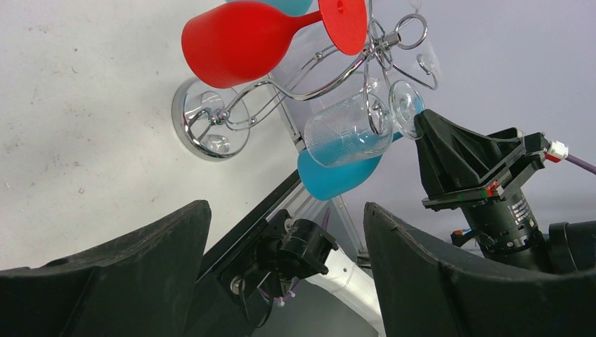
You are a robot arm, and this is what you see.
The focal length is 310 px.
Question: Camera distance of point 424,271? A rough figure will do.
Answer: 8 cm

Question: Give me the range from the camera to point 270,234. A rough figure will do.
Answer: 58 cm

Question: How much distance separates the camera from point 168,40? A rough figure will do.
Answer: 49 cm

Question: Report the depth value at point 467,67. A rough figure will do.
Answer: 54 cm

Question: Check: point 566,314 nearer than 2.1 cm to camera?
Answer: No

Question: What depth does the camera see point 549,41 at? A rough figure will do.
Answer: 48 cm

